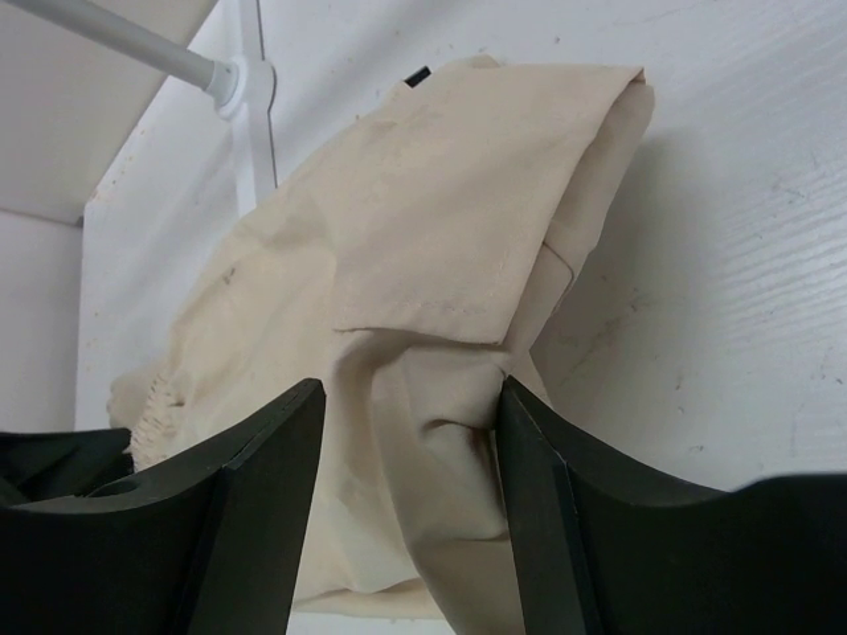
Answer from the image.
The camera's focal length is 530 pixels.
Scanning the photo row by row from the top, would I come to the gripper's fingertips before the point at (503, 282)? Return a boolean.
false

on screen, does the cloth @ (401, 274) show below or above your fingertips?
above

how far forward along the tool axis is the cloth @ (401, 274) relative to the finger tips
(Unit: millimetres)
30

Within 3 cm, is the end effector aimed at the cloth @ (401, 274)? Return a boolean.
true

